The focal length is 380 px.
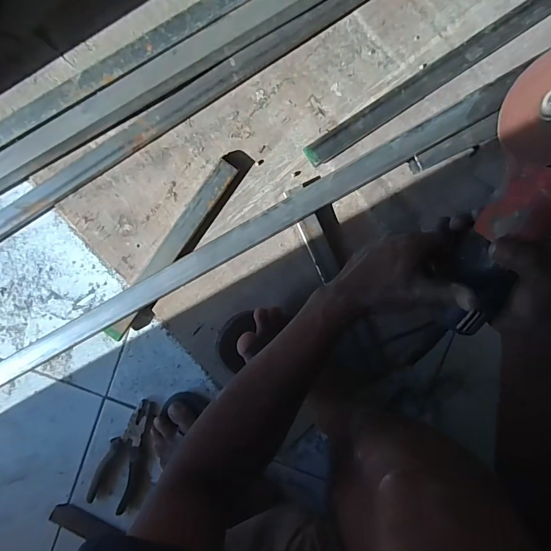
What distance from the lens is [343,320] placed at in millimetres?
380

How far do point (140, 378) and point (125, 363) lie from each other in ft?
0.11

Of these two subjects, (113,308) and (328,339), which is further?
(113,308)

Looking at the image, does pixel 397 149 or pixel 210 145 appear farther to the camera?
pixel 210 145

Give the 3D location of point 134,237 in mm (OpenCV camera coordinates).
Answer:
(-228, -62, 615)

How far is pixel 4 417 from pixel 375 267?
694 millimetres

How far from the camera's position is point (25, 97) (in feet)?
1.97

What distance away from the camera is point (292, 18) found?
539 mm

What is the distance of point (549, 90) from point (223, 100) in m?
0.43

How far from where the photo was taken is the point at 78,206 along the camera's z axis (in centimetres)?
61.5

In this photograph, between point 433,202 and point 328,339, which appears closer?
point 328,339

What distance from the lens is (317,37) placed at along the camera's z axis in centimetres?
57.7

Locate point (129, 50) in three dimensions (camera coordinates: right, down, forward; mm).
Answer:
(-214, -329, 556)

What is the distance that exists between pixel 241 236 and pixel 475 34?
449mm

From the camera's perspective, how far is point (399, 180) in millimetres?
581

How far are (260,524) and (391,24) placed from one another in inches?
28.76

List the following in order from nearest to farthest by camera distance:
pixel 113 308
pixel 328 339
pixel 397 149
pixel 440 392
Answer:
pixel 328 339
pixel 397 149
pixel 113 308
pixel 440 392

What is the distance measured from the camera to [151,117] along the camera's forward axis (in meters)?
0.58

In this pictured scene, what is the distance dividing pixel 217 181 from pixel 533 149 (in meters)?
0.41

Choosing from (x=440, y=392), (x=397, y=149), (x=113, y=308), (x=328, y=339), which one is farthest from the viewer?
(x=440, y=392)

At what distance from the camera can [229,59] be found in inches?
22.09

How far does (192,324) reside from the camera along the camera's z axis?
24.57 inches

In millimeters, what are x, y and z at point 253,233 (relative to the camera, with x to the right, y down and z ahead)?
(-31, -58, 519)
